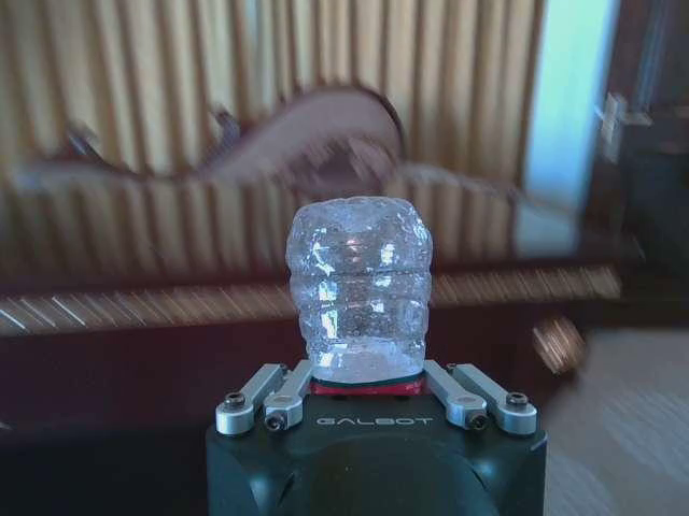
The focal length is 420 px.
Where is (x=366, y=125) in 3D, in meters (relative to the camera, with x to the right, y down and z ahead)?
(0.115, -0.589, 1.823)

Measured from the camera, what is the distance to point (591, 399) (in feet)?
4.769

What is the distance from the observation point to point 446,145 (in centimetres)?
256.4

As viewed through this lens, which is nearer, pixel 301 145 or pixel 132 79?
pixel 301 145

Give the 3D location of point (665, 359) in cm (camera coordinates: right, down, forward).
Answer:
(131.4, 39.9, 168.6)

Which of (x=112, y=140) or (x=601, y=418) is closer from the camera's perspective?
(x=601, y=418)

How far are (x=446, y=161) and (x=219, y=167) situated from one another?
1.409 m

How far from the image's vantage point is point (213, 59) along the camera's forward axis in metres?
2.189

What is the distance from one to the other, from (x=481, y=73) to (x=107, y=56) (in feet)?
6.737

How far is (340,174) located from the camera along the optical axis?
164.1cm

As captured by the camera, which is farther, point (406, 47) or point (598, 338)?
point (406, 47)

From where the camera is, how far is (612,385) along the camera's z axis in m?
1.529

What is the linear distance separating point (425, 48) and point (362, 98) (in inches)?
32.70

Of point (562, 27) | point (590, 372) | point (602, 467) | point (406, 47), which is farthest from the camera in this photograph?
point (406, 47)

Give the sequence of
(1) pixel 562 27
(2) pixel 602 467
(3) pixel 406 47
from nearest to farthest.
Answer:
(2) pixel 602 467 < (1) pixel 562 27 < (3) pixel 406 47

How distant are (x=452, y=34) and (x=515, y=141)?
0.735 metres

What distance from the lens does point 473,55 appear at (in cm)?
243.3

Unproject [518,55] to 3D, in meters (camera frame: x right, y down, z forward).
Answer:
(1.049, -1.214, 2.462)

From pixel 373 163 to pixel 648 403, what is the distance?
4.228 ft

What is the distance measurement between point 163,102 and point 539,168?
78.07 inches

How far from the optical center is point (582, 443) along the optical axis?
1.250m

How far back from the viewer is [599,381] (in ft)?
5.092

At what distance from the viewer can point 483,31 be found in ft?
7.910
